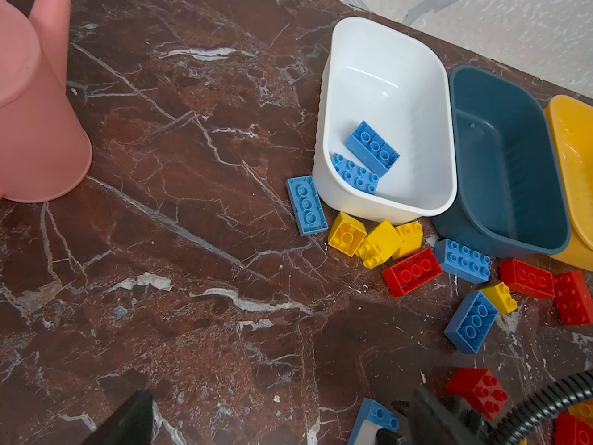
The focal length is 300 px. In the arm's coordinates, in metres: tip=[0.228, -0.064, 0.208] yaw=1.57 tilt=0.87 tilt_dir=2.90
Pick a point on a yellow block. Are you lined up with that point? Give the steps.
Yellow block: at (381, 244)
Going straight down, the gripper lands at: (219, 376)
Offset right in the picture: about 0.163 m
Offset up in the picture: about 0.124 m
Picture right, in the arm's axes = (cos(yaw), sin(yaw)) = (cos(1.57), sin(1.57)) = (0.001, 1.000)
Picture up, in the arm's axes = (-sin(yaw), cos(yaw)) = (-1.000, 0.001)
Move = offset right * picture right + offset up * picture up = 0.163 * (0.001, 1.000) + 0.124 * (-1.000, 0.001) = (-0.124, 0.163) m
Target = tip + move = (0.228, -0.064) + (-0.124, 0.163) = (0.104, 0.099) m
Distance to move = sqrt((-0.124)^2 + 0.163^2) = 0.205 m
Lined up (within 0.02 m)? 0.205 >= 0.02, so no
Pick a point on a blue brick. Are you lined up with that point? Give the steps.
Blue brick: at (369, 147)
Going straight down, the gripper lands at: (219, 376)
Offset right in the picture: about 0.166 m
Offset up in the picture: about 0.248 m
Picture right, in the arm's axes = (cos(yaw), sin(yaw)) = (cos(1.57), sin(1.57)) = (0.001, 1.000)
Picture up, in the arm's axes = (-sin(yaw), cos(yaw)) = (-1.000, 0.001)
Move = offset right * picture right + offset up * picture up = 0.166 * (0.001, 1.000) + 0.248 * (-1.000, 0.001) = (-0.248, 0.166) m
Target = tip + move = (0.228, -0.064) + (-0.248, 0.166) = (-0.020, 0.102) m
Distance to move = sqrt((-0.248)^2 + 0.166^2) = 0.298 m
Lined up (within 0.02 m)? 0.298 >= 0.02, so no
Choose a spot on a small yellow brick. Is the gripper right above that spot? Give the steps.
Small yellow brick: at (348, 233)
Going straight down, the gripper lands at: (219, 376)
Offset right in the picture: about 0.128 m
Offset up in the picture: about 0.135 m
Picture right, in the arm's axes = (cos(yaw), sin(yaw)) = (cos(1.57), sin(1.57)) = (0.001, 1.000)
Picture up, in the arm's axes = (-sin(yaw), cos(yaw)) = (-1.000, 0.001)
Move = offset right * picture right + offset up * picture up = 0.128 * (0.001, 1.000) + 0.135 * (-1.000, 0.001) = (-0.135, 0.128) m
Target = tip + move = (0.228, -0.064) + (-0.135, 0.128) = (0.093, 0.064) m
Distance to move = sqrt((-0.135)^2 + 0.128^2) = 0.186 m
Lined up (within 0.02 m)? 0.186 >= 0.02, so no
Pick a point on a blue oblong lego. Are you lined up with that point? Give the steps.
Blue oblong lego: at (473, 319)
Going straight down, the gripper lands at: (219, 376)
Offset right in the picture: about 0.288 m
Offset up in the picture: about 0.055 m
Picture right, in the arm's axes = (cos(yaw), sin(yaw)) = (cos(1.57), sin(1.57)) = (0.001, 1.000)
Picture up, in the arm's axes = (-sin(yaw), cos(yaw)) = (-1.000, 0.001)
Move = offset right * picture right + offset up * picture up = 0.288 * (0.001, 1.000) + 0.055 * (-1.000, 0.001) = (-0.055, 0.288) m
Target = tip + move = (0.228, -0.064) + (-0.055, 0.288) = (0.173, 0.224) m
Distance to move = sqrt((-0.055)^2 + 0.288^2) = 0.293 m
Lined up (within 0.02 m)? 0.293 >= 0.02, so no
